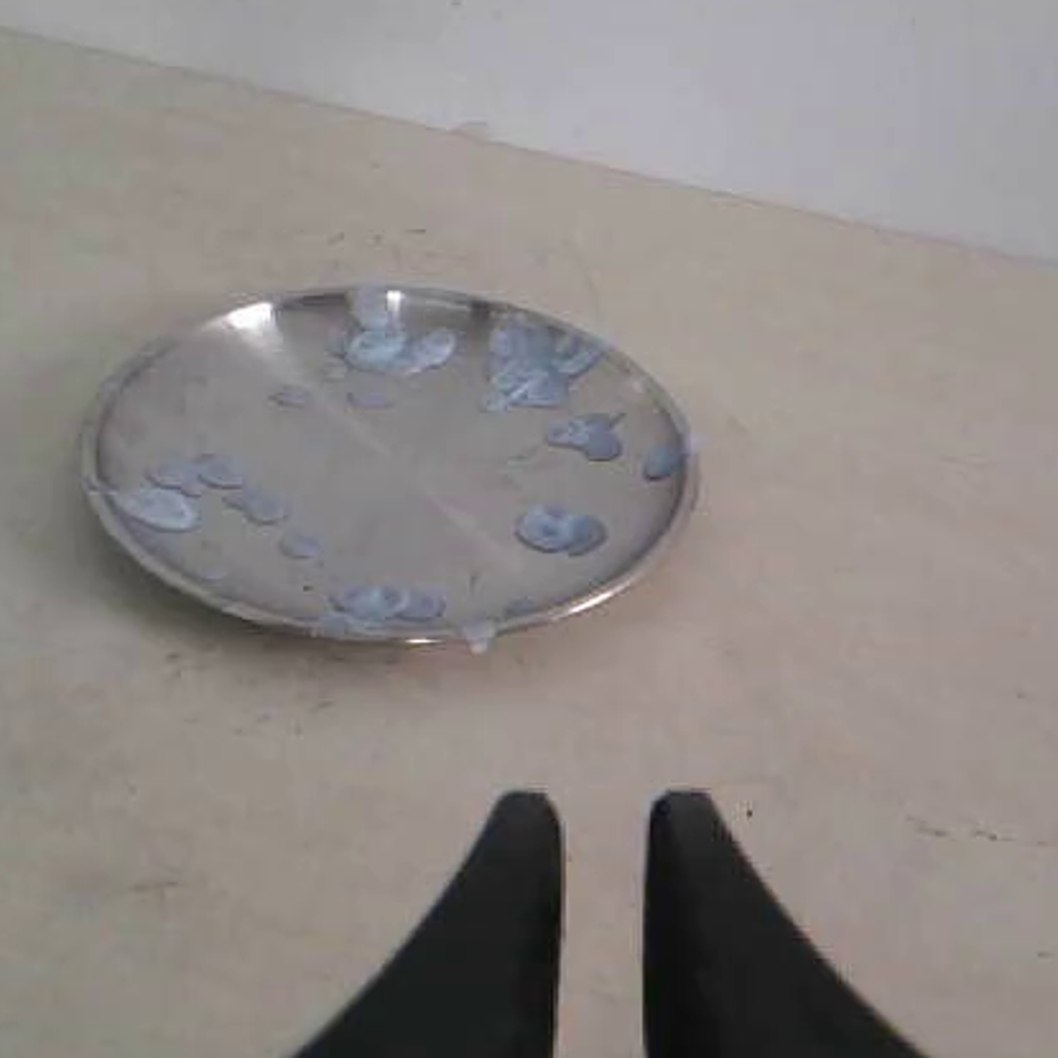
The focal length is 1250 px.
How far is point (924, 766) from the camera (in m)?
0.36
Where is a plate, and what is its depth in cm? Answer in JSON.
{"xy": [363, 470], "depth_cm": 43.7}
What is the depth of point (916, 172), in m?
0.63
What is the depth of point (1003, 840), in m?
0.34
